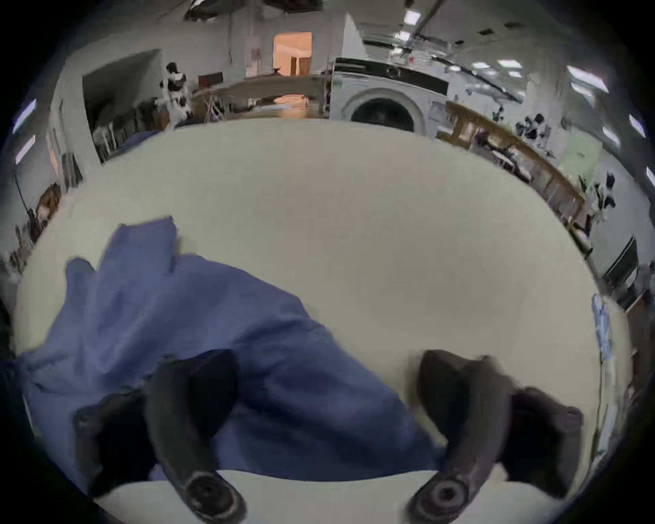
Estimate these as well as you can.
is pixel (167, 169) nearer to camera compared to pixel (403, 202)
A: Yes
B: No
B: No
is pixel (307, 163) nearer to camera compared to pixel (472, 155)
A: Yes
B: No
A: Yes
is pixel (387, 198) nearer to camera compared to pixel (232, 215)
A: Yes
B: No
B: No
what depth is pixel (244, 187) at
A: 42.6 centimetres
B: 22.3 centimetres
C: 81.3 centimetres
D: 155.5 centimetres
B: 22.3 centimetres
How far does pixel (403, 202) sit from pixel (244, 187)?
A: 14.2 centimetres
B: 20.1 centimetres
B: 20.1 centimetres
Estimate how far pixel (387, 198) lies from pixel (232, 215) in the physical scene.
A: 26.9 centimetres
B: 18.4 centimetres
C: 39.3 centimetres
B: 18.4 centimetres
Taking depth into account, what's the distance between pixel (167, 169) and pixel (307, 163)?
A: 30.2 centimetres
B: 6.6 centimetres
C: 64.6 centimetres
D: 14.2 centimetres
A: 30.2 centimetres
